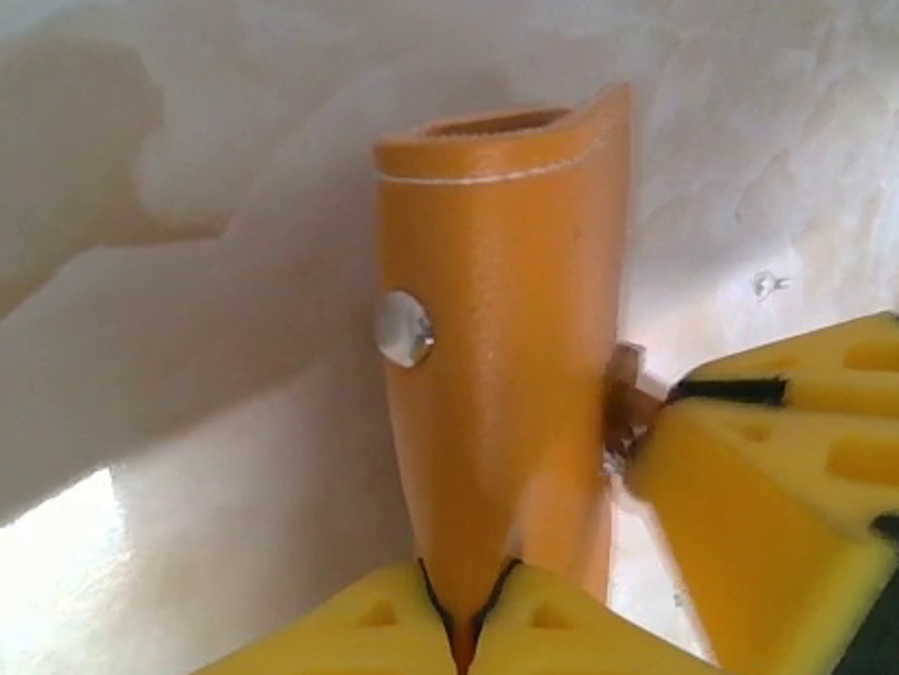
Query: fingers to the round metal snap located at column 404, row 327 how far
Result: 1.4 in
